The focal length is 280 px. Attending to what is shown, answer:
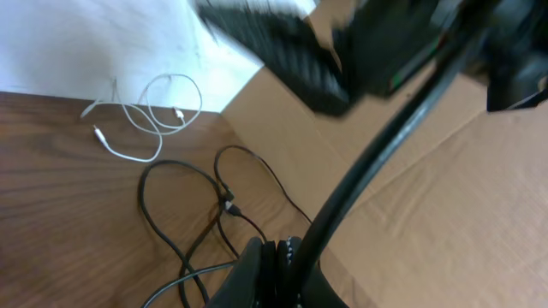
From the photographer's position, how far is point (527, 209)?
538mm

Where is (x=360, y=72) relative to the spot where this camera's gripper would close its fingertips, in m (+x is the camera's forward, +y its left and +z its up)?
(0.037, -0.041, 0.073)

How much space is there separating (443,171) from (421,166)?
42 mm

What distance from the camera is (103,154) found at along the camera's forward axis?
358 millimetres

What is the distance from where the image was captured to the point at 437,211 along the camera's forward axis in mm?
594

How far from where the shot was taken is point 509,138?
1.769 feet

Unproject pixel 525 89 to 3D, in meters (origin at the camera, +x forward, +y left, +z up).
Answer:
(0.169, -0.153, 0.040)

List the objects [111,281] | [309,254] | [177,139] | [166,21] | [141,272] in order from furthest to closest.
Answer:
[177,139] → [166,21] → [141,272] → [111,281] → [309,254]

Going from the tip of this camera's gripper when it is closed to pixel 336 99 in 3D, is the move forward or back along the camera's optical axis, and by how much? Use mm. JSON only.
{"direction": "forward", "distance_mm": 36}

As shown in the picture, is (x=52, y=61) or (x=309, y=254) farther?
(x=52, y=61)

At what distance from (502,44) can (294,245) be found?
0.452ft

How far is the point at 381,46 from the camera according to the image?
123 millimetres

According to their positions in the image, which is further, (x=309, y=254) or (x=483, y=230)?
(x=483, y=230)

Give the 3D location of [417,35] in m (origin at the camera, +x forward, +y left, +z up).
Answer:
(0.110, -0.056, 0.048)

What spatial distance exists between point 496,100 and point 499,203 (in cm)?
49.4

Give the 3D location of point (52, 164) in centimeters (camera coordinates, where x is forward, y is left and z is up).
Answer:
(29.7, 24.1, -1.1)

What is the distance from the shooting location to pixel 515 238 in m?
0.548

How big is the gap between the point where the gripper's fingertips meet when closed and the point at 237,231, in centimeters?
38.3

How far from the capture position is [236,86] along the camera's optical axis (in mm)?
699

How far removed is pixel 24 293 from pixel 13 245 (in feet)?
0.138

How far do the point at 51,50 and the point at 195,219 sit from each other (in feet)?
0.888

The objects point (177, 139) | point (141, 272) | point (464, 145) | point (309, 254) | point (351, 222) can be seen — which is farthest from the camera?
point (351, 222)

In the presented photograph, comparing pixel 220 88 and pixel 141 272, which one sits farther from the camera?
pixel 220 88

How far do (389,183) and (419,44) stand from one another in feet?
1.832

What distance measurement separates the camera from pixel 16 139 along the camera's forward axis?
0.940ft

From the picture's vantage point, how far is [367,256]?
653 mm

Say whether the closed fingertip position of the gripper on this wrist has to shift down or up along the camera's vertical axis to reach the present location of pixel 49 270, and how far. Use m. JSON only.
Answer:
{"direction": "down", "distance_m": 0.064}
